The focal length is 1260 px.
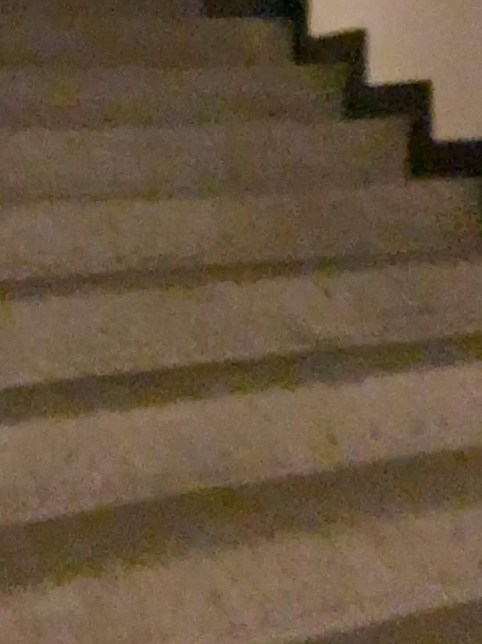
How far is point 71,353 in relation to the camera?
7.45 feet

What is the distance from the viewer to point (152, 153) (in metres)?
3.02

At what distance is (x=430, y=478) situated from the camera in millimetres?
2203

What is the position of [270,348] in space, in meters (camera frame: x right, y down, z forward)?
(0.06, 0.05, 2.42)

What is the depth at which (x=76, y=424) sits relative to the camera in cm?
206

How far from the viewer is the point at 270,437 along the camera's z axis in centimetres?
212

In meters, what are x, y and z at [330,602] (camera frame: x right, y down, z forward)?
(0.13, 0.41, 1.87)

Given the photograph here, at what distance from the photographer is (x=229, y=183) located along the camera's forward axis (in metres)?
2.96

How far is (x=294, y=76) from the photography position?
11.8ft

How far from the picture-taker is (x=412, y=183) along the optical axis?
10.0 feet

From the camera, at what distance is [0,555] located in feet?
5.99
